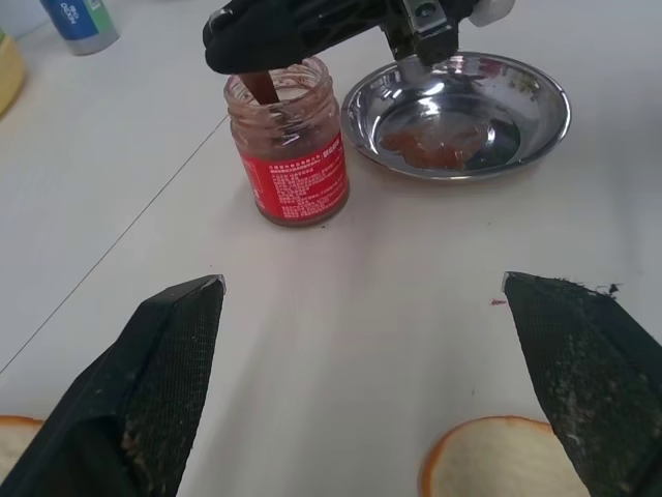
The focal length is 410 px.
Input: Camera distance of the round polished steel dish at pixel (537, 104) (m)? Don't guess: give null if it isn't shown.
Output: 0.267 m
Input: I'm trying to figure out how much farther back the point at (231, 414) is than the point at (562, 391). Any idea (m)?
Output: 0.101 m
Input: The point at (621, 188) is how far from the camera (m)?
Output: 0.230 m
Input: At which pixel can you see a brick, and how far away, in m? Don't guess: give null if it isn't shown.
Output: null
